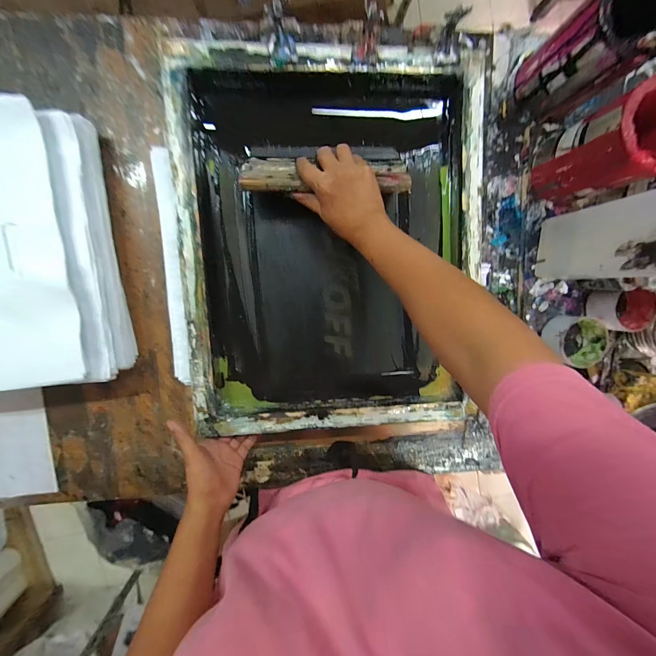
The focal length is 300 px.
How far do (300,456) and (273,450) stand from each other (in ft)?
0.17

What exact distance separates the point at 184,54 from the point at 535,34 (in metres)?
0.54

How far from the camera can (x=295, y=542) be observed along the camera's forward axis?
299mm

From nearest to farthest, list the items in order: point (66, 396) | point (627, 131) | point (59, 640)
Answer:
point (627, 131), point (66, 396), point (59, 640)

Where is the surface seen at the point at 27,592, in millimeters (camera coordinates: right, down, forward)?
(-1323, 1168, 1316)

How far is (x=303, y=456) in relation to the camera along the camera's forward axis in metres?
0.54

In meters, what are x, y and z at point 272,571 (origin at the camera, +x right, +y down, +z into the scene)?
(-0.050, 0.219, 0.269)

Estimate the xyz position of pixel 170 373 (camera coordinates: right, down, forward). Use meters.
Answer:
(-0.264, 0.075, 0.500)

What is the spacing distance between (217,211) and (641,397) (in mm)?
783

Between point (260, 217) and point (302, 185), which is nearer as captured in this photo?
point (302, 185)

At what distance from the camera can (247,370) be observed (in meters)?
0.50

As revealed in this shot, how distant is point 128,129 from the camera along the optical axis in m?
0.45

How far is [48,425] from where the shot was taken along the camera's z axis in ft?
1.62

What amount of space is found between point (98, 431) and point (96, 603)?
4.906 feet

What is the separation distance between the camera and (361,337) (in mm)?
510

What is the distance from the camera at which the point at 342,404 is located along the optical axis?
504mm

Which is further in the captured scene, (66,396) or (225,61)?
(66,396)

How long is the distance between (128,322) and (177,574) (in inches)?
13.70

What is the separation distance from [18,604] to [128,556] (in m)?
0.62

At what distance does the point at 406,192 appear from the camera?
0.43 m

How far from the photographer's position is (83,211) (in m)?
0.41

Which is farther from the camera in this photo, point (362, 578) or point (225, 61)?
point (225, 61)

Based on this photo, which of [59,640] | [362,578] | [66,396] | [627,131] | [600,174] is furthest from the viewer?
[59,640]
